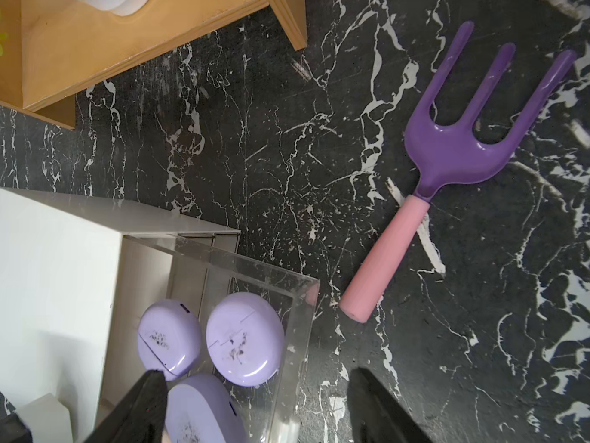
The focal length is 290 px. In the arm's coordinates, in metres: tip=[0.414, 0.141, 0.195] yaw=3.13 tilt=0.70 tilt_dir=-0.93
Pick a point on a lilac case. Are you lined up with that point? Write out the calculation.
Lilac case: pixel (168, 327)
Spot straight below the gripper: (346, 299)
Error right in the picture ≈ -0.097 m
Error up in the picture ≈ -0.010 m
Picture right, in the arm's axes = (cos(yaw), sin(yaw)) = (cos(3.13), sin(3.13)) = (-1.000, 0.012)
Picture up, in the arm's axes = (-sin(yaw), cos(yaw)) = (-0.012, -1.000)
Move = error right * picture right + error up * picture up = -0.097 * (-1.000, 0.012) + (-0.010) * (-0.012, -1.000) = (0.097, 0.009) m
New position = tip + move = (0.414, 0.141) + (0.097, 0.009) = (0.511, 0.150) m
Distance to move = sqrt(0.097^2 + 0.009^2) = 0.097 m
Lined up (within 0.02 m)? 0.097 >= 0.02, so no
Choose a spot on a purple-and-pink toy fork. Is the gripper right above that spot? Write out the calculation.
Purple-and-pink toy fork: pixel (452, 158)
Spot straight below the gripper: (346, 299)
Error right in the picture ≈ 0.076 m
Error up in the picture ≈ 0.101 m
Picture right, in the arm's axes = (cos(yaw), sin(yaw)) = (cos(3.13), sin(3.13)) = (-1.000, 0.012)
Picture up, in the arm's axes = (-sin(yaw), cos(yaw)) = (-0.012, -1.000)
Move = error right * picture right + error up * picture up = 0.076 * (-1.000, 0.012) + 0.101 * (-0.012, -1.000) = (-0.077, -0.100) m
New position = tip + move = (0.414, 0.141) + (-0.077, -0.100) = (0.337, 0.041) m
Distance to move = sqrt((-0.077)^2 + (-0.100)^2) = 0.126 m
Lined up (within 0.02 m)? 0.126 >= 0.02, so no
